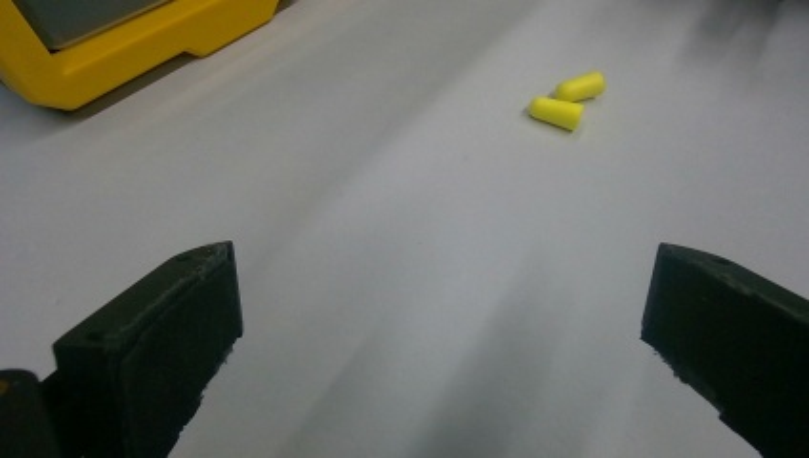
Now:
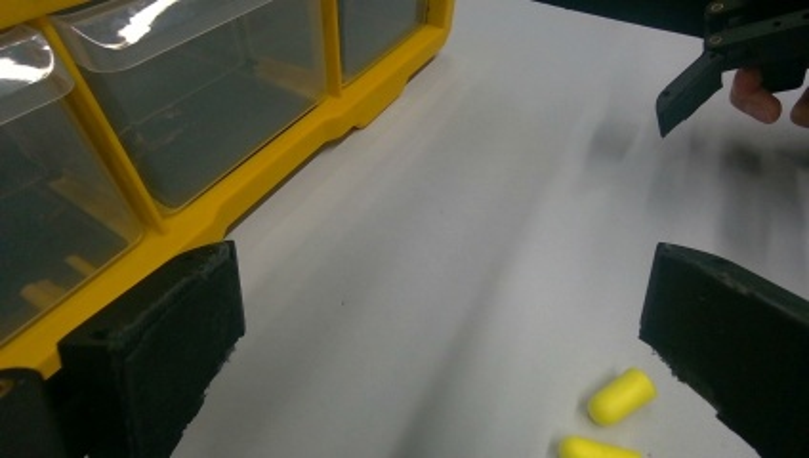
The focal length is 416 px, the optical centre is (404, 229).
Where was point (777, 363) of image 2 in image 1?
on the gripper
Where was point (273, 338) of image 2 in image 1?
[336, 48]
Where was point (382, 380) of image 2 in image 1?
[411, 75]
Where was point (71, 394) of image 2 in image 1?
on the gripper
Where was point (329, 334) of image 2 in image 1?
[375, 50]
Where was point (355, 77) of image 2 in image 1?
out of view
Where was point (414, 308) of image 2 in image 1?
[438, 44]
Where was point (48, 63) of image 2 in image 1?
out of view
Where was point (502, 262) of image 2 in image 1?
[509, 27]
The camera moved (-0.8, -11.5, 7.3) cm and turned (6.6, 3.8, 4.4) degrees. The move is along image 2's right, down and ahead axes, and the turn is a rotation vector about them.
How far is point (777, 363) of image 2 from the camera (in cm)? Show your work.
In image 1: it moves with the camera, so can't triangulate
Depth by eye: about 6.4 cm
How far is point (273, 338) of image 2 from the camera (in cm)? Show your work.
In image 1: (336, 48)
Lens distortion: small
Corrected for the turn = (336, 48) rotated by (-6.6, -3.8, -4.4) degrees = (299, 107)
Parallax in y = 107 - 338 = -231 px
Pixels from centre = 107 - 229 = -122 px
Depth = (focal length * move down - pixels from centre * move ahead) / parallax = (416 * (-11.5) - (-122) * 7.3) / (-231) = (-4784 - (-890.6)) / (-231) = -3893.4 / (-231) = 16.9 cm
